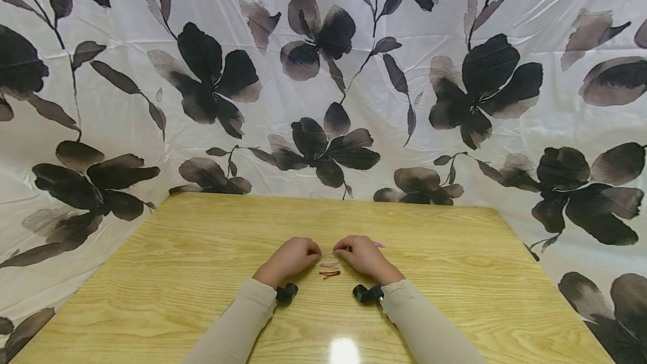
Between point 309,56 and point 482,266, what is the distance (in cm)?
64.9

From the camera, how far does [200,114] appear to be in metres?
0.618

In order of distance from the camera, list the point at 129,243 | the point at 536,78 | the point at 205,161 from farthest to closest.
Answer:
1. the point at 205,161
2. the point at 129,243
3. the point at 536,78

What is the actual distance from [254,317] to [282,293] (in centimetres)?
7.5

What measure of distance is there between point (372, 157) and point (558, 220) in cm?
43.6

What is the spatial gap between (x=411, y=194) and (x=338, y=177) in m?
0.234

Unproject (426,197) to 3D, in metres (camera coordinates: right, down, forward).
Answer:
(0.284, 0.056, 0.743)

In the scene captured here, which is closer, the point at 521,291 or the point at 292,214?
the point at 521,291

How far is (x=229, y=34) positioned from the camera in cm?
48.5

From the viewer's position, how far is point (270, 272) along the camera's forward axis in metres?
0.446

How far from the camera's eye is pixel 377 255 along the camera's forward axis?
0.504m

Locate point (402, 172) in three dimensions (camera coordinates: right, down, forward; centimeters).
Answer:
(19.6, -2.5, 68.0)

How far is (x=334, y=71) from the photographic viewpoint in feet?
1.679

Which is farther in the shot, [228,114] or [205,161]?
[205,161]

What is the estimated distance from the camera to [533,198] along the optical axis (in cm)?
59.2

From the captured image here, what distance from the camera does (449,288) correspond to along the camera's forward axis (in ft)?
1.723

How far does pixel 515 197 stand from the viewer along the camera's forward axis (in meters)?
0.638

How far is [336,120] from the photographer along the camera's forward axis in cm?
59.2

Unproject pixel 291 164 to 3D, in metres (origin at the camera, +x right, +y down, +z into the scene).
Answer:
(-0.111, -0.050, 0.681)

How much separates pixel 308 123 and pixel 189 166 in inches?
15.49

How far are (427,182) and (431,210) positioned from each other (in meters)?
0.108

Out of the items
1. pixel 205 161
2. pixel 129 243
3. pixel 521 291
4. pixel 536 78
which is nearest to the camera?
pixel 536 78

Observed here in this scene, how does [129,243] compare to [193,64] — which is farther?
[129,243]
